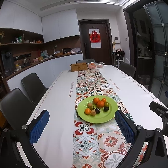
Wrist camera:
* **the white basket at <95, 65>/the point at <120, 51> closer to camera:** The white basket at <95, 65>
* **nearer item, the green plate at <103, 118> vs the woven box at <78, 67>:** The green plate
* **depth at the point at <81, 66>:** 118 centimeters
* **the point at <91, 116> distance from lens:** 37 centimeters
